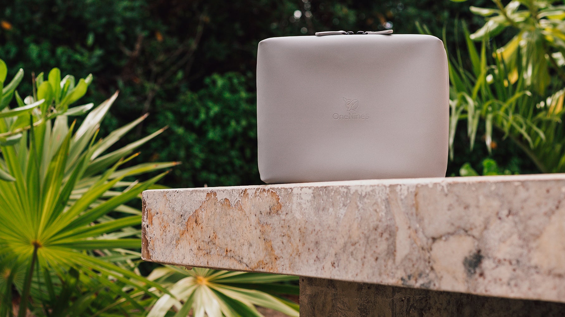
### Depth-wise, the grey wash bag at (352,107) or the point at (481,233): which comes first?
the point at (481,233)

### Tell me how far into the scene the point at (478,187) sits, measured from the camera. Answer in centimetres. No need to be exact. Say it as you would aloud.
sixty-five centimetres

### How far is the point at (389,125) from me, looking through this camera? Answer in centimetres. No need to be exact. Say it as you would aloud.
ninety-two centimetres

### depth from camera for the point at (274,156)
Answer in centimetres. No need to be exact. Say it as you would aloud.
ninety-two centimetres

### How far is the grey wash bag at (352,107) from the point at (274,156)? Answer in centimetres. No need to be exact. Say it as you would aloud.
eleven centimetres

